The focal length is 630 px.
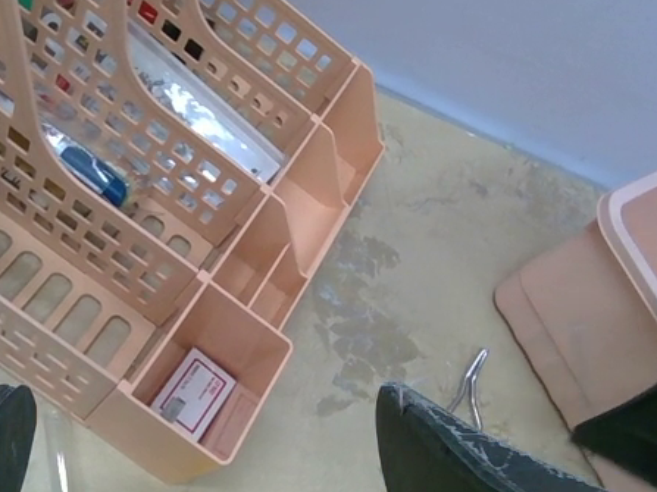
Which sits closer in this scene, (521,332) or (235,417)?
(235,417)

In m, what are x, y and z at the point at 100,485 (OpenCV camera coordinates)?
(-0.135, 0.142, 0.350)

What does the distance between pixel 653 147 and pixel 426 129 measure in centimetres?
27.6

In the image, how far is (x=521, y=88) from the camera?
68.4cm

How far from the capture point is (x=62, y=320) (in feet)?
1.24

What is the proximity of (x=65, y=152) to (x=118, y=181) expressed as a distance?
33 millimetres

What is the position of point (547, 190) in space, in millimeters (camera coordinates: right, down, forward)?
(231, -58, 724)

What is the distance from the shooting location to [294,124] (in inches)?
18.16

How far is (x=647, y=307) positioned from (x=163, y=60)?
0.38 m

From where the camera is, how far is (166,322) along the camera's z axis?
0.40 meters

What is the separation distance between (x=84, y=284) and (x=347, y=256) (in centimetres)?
22.2

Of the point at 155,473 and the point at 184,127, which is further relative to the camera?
the point at 184,127

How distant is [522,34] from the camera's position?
62.4 cm

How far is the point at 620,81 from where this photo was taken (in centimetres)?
67.7

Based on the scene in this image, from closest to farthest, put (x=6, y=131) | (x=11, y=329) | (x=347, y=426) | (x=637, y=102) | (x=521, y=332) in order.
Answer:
1. (x=11, y=329)
2. (x=6, y=131)
3. (x=347, y=426)
4. (x=521, y=332)
5. (x=637, y=102)

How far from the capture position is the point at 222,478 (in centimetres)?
39.2

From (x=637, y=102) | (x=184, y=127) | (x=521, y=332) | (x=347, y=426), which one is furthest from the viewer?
(x=637, y=102)

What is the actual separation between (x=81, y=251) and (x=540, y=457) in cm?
40.8

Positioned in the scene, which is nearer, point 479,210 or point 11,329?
point 11,329

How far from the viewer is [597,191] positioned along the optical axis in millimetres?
774

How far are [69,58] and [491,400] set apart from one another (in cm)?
41.9

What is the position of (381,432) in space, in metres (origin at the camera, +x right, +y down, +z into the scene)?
(0.012, 0.043, 0.144)

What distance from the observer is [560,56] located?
648 millimetres
